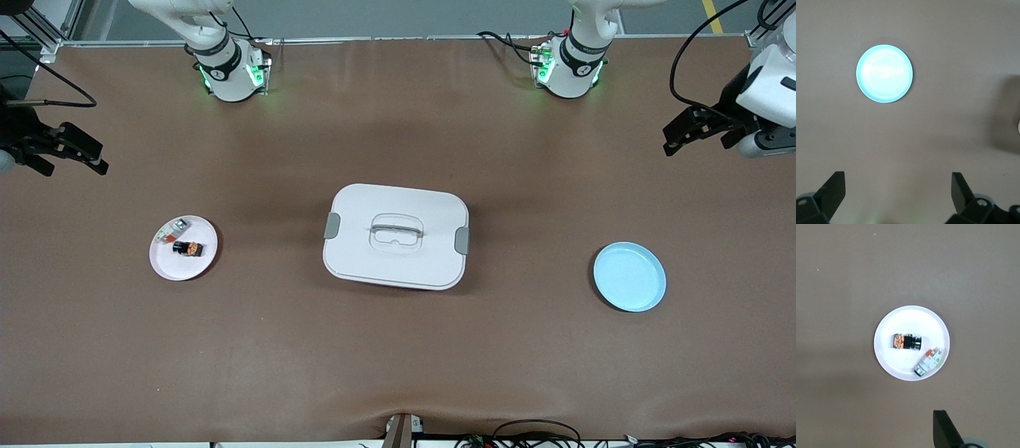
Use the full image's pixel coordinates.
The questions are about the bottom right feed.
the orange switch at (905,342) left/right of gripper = right
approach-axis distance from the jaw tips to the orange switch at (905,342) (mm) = 422
